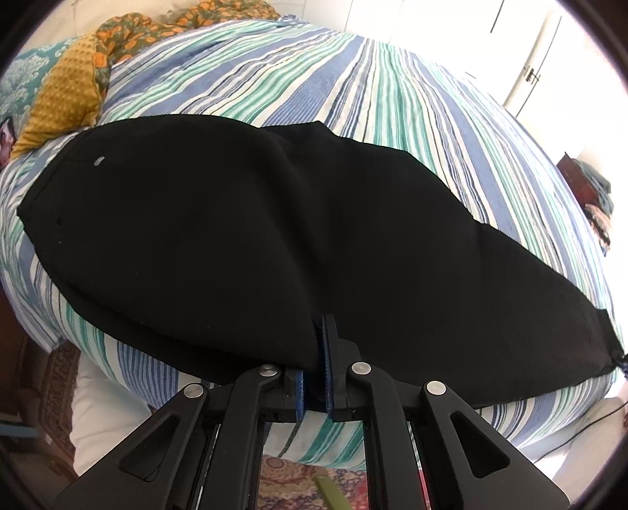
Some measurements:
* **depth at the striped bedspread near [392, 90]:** 38.2 centimeters
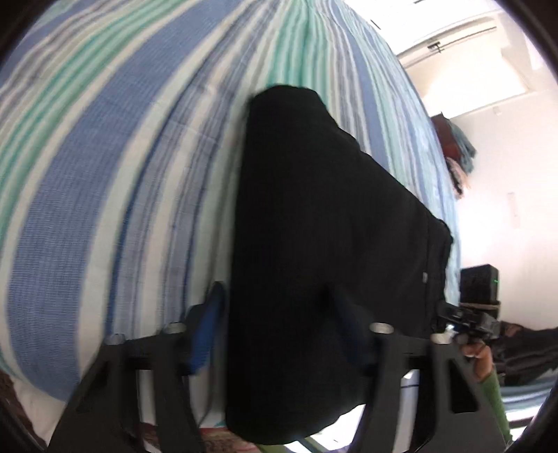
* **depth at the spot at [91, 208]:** 7.7 centimeters
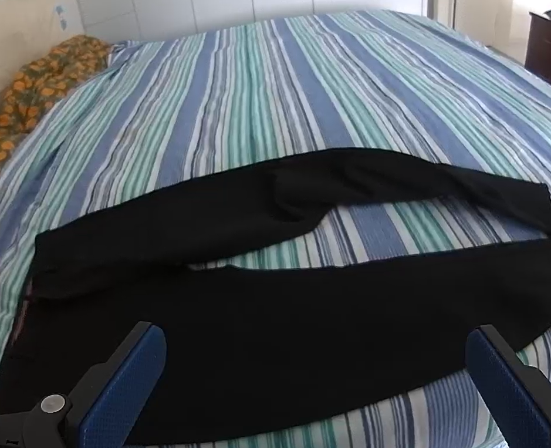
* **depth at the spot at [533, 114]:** 65.0 centimeters
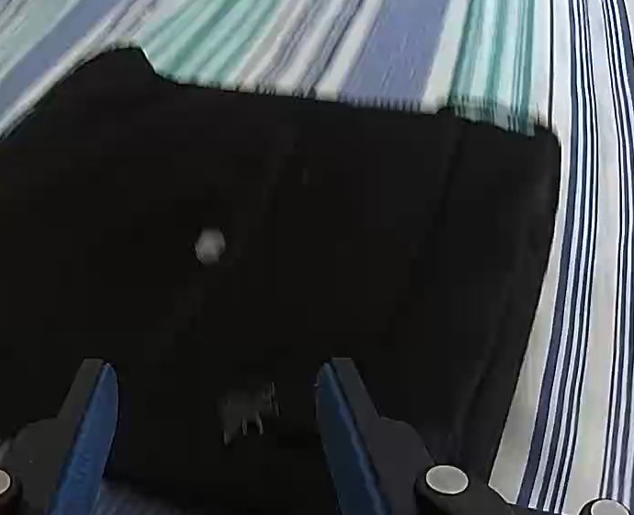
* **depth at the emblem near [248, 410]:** 16.7 centimeters
